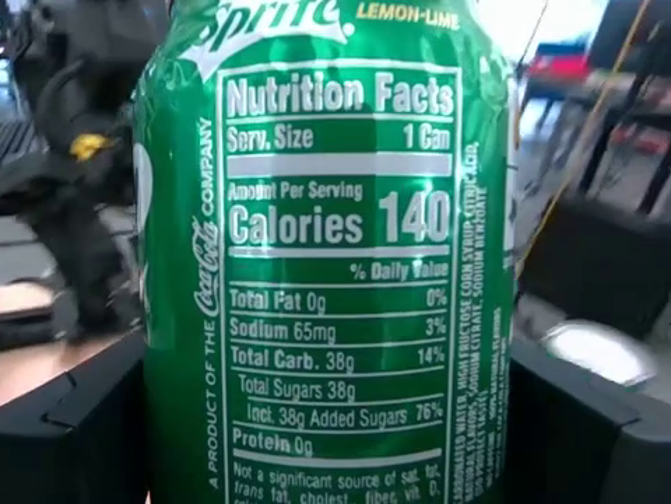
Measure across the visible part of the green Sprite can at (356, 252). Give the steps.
Actual span ≈ 5.8 cm
Edge pixels: (140, 252), (510, 252)
Span in pixels = 510 - 140 = 370 px
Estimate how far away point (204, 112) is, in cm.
6.4
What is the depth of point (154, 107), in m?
0.07
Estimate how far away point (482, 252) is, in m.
0.07
